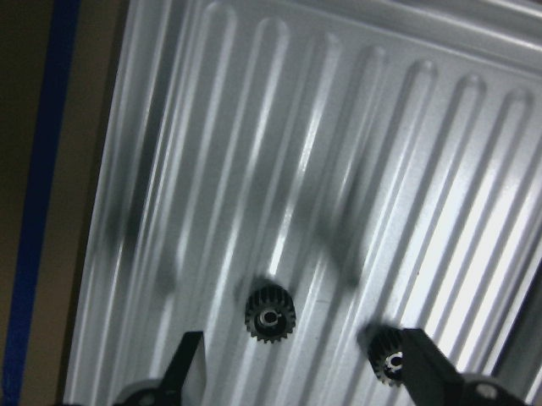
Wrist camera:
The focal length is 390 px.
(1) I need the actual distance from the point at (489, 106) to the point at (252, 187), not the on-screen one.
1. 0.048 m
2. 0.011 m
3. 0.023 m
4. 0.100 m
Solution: 4. 0.100 m
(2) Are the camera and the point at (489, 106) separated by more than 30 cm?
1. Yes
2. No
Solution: 2. No
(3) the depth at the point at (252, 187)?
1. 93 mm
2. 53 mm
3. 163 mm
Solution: 3. 163 mm
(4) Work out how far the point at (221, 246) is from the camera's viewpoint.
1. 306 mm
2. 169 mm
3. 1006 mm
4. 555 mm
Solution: 2. 169 mm
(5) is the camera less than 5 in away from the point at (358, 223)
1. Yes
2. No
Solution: 2. No
